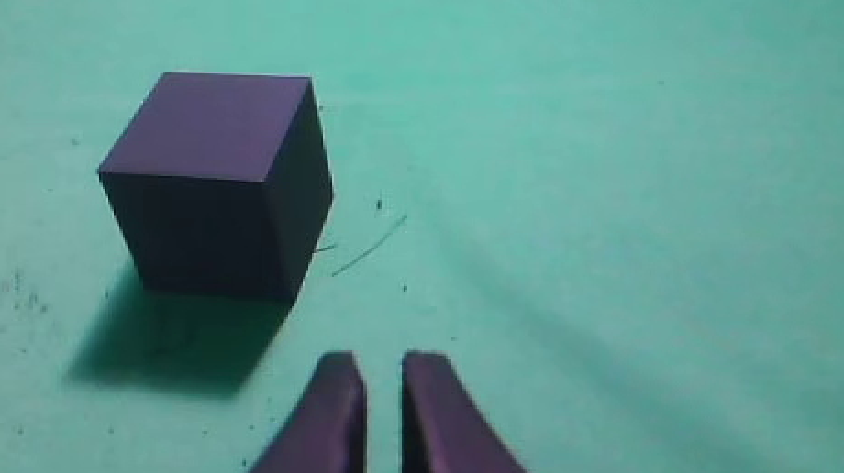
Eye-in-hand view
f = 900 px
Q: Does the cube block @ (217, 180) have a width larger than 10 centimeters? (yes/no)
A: No.
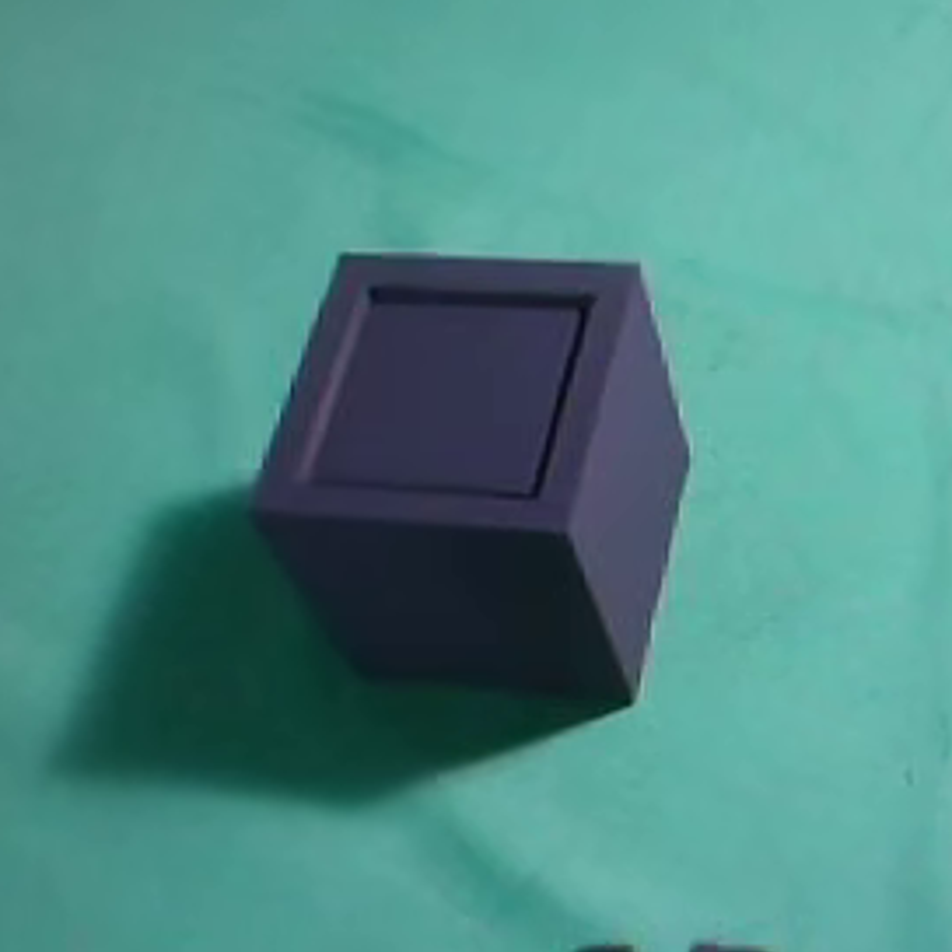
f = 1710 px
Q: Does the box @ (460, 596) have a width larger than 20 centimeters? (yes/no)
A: No.
